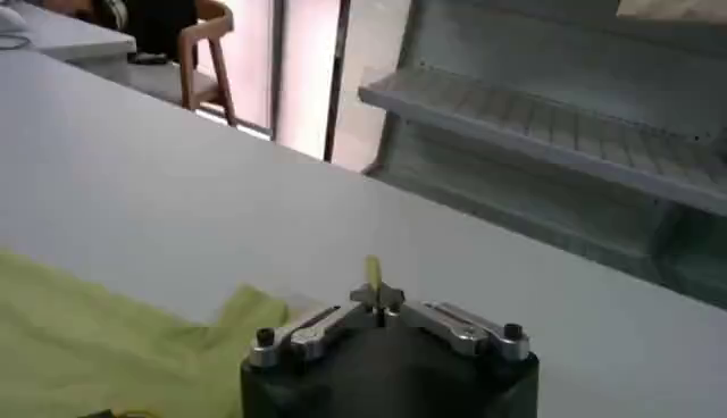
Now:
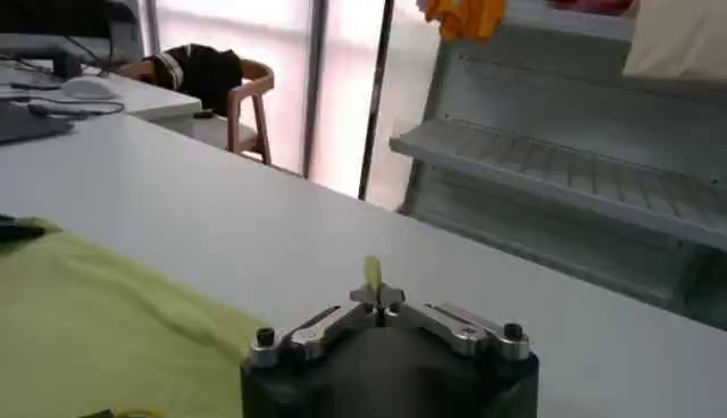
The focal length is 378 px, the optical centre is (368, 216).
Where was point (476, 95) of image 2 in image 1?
[454, 41]
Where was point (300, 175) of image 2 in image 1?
[267, 131]
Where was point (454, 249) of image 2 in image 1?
[422, 216]
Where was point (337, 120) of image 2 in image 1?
[305, 68]
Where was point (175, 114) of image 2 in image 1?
[103, 54]
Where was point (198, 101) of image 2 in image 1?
[132, 39]
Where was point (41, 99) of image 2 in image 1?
out of view
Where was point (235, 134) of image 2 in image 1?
[190, 84]
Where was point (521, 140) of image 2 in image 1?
[501, 91]
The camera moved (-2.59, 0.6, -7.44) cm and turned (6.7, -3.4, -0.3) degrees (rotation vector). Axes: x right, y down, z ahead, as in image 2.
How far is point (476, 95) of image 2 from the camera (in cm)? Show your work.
In image 1: (454, 41)
Lens distortion: small
Without the rotation = (454, 41) rotated by (-6.7, 3.4, 0.3) degrees = (474, 90)
Parallax in y = 90 - 95 = -5 px, too small to triangulate
Depth ≈ 126.9 cm
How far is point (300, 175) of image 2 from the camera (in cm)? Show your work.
In image 1: (267, 131)
Lens distortion: small
Without the rotation = (267, 131) rotated by (-6.7, 3.4, 0.3) degrees = (293, 177)
Parallax in x = 293 - 300 = -7 px, too small to triangulate
Depth ≈ 206.9 cm
